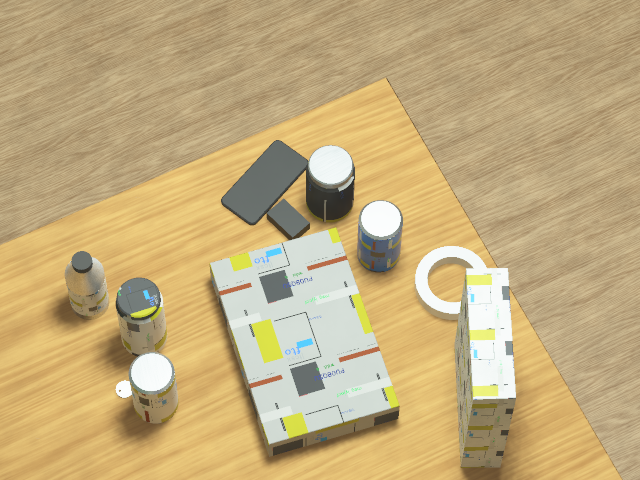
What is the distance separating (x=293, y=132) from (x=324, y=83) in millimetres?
892

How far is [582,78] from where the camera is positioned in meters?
4.47

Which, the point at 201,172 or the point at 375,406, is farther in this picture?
the point at 201,172

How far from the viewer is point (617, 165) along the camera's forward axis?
4.39 metres

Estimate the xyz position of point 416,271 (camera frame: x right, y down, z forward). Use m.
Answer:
(0.145, 0.047, 3.457)

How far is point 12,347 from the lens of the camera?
11.232 feet

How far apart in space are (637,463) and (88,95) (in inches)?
49.95

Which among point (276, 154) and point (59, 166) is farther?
point (59, 166)

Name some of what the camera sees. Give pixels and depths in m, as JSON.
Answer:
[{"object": "phone", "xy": [264, 182], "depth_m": 3.537}, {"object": "jar", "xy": [141, 316], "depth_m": 3.286}]

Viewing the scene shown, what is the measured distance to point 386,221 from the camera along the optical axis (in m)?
3.38

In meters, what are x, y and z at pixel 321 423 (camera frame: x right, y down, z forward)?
(0.002, 0.265, 3.318)

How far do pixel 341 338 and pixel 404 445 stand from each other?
0.597 ft

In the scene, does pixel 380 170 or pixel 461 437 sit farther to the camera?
pixel 380 170

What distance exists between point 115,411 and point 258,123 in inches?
45.81

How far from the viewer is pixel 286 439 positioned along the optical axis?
330.9 centimetres

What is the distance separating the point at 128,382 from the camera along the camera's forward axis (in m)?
3.40

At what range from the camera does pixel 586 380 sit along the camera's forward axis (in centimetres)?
420.0

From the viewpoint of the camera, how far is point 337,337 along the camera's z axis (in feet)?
11.08
